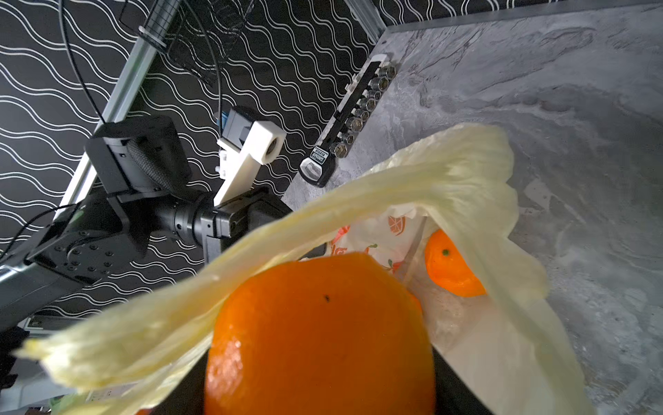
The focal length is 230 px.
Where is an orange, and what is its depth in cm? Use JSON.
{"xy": [321, 344], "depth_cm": 5.9}
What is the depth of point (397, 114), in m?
0.46
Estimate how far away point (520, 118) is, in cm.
30.2
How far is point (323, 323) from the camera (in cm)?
6.2
